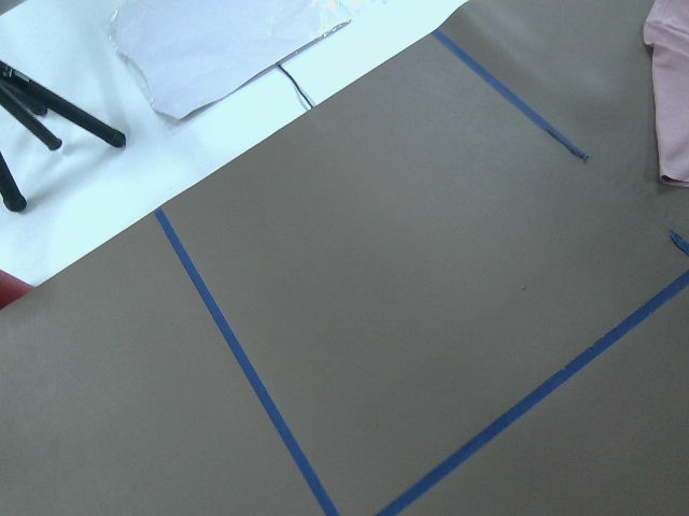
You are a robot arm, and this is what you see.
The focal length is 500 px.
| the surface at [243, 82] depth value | 776 mm |
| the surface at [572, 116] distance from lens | 547 mm |
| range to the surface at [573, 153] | 529 mm |
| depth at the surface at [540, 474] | 412 mm |
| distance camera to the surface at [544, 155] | 533 mm |
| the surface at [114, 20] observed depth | 877 mm |
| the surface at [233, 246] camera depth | 546 mm |
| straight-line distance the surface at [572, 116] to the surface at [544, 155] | 60 mm |
